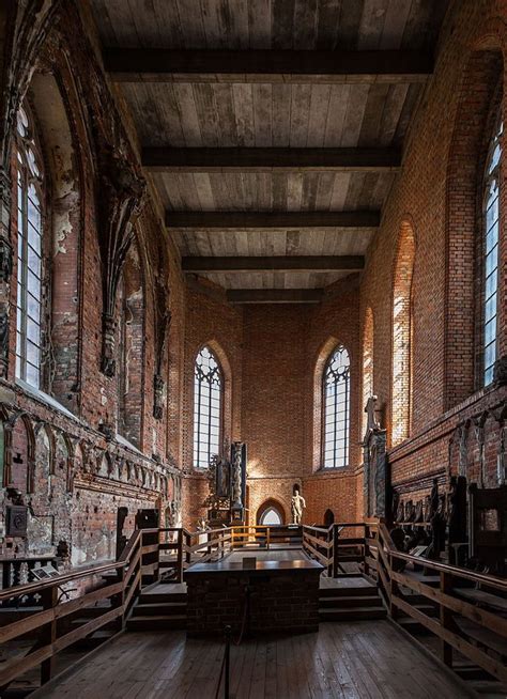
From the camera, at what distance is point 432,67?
474 inches

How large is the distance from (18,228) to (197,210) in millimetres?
9057

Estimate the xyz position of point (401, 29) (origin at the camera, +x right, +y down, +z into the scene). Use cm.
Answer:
(230, -497, 1171)

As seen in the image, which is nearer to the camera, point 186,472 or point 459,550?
point 459,550

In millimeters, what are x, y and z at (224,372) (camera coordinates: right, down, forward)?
(-1004, 785, 25734)

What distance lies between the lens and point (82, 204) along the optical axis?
11.5 metres

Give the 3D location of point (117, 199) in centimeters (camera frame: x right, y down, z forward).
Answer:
(-224, -247, 1240)

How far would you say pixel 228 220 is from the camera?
1845 centimetres

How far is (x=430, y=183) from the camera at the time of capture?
12.6m

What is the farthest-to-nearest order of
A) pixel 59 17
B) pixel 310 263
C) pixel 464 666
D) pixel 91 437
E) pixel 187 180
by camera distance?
pixel 310 263 > pixel 187 180 > pixel 91 437 > pixel 59 17 > pixel 464 666

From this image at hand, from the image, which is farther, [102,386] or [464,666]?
[102,386]

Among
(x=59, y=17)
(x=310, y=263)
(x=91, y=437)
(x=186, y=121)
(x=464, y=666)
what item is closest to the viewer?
(x=464, y=666)

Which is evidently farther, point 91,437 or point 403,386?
point 403,386

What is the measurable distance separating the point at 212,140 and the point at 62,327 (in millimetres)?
5858

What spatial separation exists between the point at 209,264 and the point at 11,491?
14210 mm

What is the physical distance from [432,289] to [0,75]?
728 cm

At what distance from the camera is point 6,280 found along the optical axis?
7.75 metres

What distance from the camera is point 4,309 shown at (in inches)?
310

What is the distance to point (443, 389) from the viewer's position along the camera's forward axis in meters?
11.0

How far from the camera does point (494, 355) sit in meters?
10.3

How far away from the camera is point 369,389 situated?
70.0ft

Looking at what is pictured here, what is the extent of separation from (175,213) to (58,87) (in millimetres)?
8306

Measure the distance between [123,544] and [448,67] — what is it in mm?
8249
